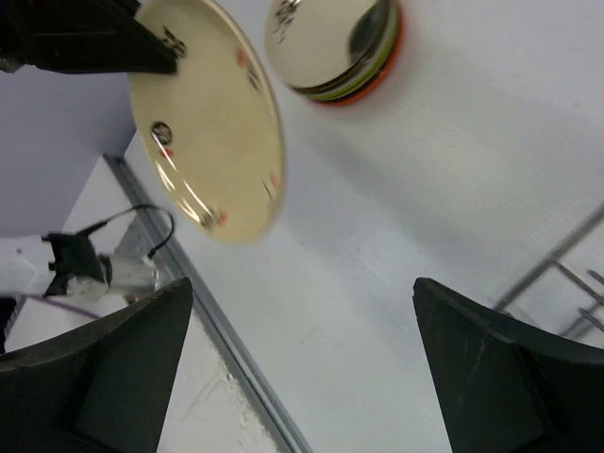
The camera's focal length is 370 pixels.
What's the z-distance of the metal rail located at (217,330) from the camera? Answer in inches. 20.8 inches
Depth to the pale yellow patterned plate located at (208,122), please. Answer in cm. 25.0 centimeters
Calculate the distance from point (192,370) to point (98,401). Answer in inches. 19.9 inches
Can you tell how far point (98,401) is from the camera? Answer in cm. 8.1 centimeters
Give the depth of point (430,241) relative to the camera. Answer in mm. 373 millimeters
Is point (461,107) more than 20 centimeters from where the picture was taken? Yes
